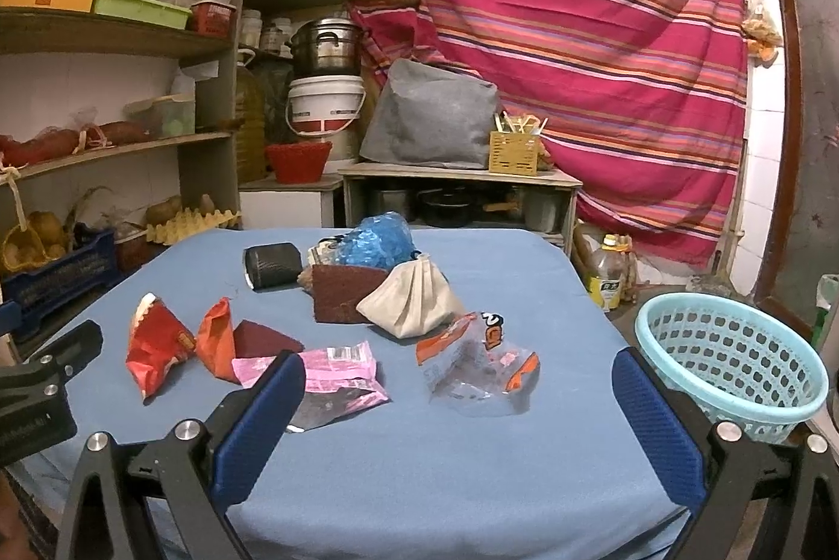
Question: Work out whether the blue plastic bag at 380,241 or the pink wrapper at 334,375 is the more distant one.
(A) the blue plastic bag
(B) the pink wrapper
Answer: A

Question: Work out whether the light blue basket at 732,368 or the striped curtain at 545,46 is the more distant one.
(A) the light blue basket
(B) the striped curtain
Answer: B

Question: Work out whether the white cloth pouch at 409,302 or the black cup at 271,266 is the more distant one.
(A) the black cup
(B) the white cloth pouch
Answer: A

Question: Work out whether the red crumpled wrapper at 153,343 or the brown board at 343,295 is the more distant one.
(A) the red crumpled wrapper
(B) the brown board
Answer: B

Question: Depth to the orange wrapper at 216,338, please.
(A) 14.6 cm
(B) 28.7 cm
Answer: B

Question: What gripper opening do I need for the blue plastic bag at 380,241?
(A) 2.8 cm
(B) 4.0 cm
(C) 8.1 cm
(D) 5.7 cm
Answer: C

